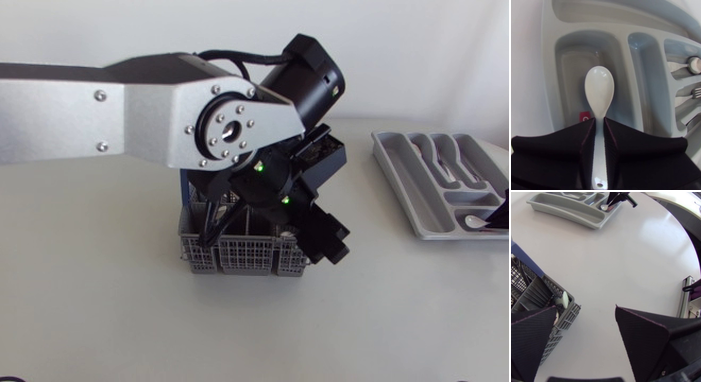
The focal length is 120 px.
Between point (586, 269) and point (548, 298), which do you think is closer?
point (548, 298)

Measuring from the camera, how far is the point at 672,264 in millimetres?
381

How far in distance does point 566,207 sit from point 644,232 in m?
0.332

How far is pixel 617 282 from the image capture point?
0.320 meters

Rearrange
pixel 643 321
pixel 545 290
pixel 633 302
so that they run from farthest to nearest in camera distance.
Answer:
pixel 633 302
pixel 545 290
pixel 643 321

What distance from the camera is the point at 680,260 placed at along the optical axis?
39.7cm

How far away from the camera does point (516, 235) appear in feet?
1.048

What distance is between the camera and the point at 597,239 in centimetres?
36.1

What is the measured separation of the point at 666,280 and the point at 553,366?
1.313ft

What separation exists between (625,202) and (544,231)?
1.329ft

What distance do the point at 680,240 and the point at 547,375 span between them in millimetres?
682

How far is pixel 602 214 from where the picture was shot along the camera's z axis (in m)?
0.367

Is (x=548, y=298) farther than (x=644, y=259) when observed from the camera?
No

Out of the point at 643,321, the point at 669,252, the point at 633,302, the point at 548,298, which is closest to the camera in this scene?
the point at 643,321

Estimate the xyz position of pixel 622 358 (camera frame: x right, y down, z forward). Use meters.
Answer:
(0.046, 0.173, 0.256)

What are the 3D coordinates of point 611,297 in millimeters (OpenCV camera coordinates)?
(14, 26, 303)

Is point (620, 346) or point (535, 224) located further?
point (535, 224)

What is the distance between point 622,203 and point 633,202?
0.135 m

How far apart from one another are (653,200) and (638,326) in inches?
30.53

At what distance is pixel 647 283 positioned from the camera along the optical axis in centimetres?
33.5

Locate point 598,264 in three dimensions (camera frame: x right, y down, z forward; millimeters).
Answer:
(-21, -62, 328)

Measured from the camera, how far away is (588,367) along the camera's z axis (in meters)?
0.235

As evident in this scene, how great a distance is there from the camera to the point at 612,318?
0.285 metres
